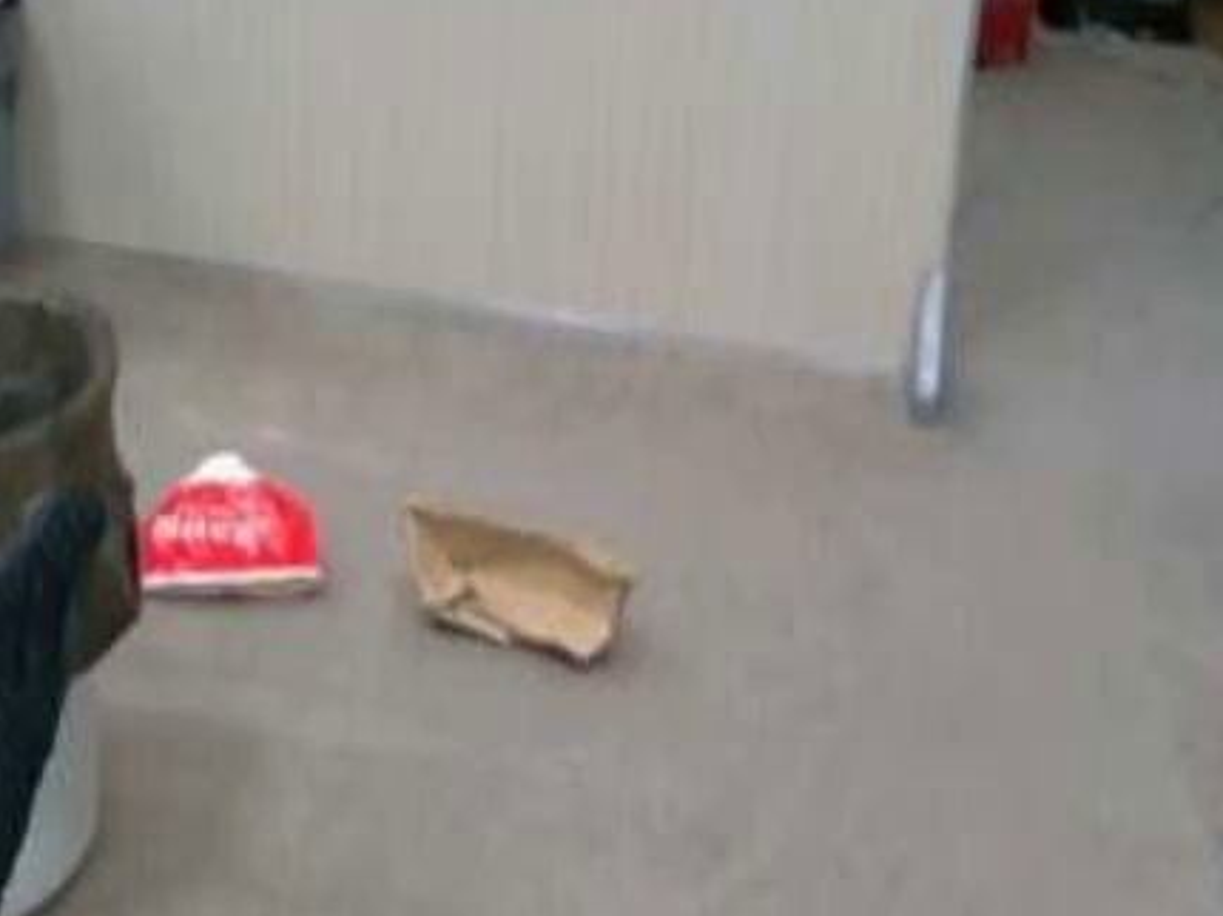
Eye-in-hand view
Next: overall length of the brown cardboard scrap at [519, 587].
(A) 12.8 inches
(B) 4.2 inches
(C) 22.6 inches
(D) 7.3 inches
D

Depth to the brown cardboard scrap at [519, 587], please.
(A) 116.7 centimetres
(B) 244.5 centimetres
A

